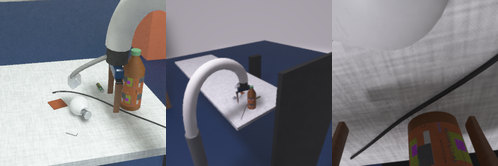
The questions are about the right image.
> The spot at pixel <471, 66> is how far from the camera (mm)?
133 mm
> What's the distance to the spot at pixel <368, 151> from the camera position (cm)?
23.7 cm
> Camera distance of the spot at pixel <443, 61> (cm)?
12.6 cm
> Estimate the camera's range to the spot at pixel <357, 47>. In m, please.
0.110 m
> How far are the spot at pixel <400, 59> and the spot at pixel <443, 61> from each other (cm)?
3.7 cm
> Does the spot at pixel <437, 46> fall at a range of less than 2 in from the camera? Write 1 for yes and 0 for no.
0
